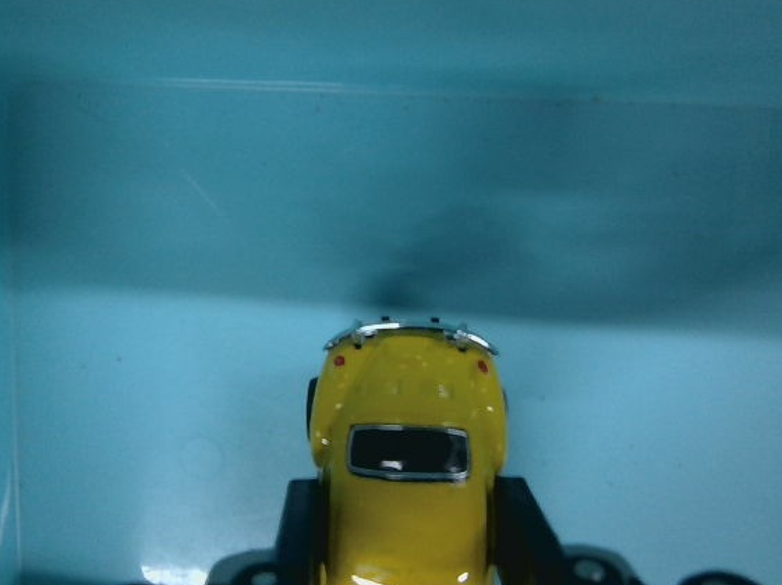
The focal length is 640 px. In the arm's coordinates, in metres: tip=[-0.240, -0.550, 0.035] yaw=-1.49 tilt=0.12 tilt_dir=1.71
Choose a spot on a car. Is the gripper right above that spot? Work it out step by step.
Car: at (409, 464)
Where the gripper would land: (407, 520)
Gap right in the image ≈ 0.002 m
Gap up in the image ≈ 0.023 m
Image right, in the arm's axes = (cos(yaw), sin(yaw)) = (cos(-1.49), sin(-1.49)) = (0.081, -0.997)
Image up, in the arm's axes = (-sin(yaw), cos(yaw)) = (0.997, 0.081)
Move = gap right × image right + gap up × image up = 0.002 × (0.081, -0.997) + 0.023 × (0.997, 0.081) = (0.023, 0.000) m
New position = tip + move = (-0.240, -0.550) + (0.023, 0.000) = (-0.217, -0.550) m
Length of the move = √(0.023² + 0.000²) = 0.023 m
Lined up (within 0.02 m)? 0.023 ≥ 0.02, so no
